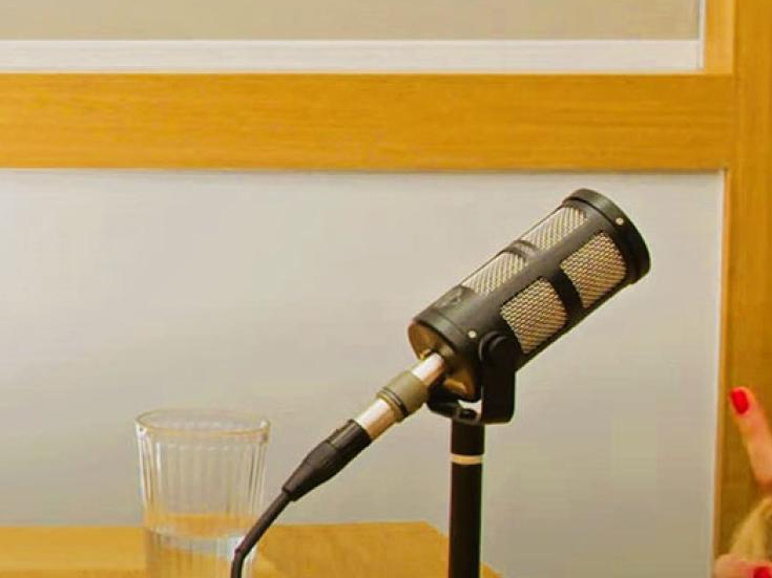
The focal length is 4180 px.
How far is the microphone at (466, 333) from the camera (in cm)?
226.9
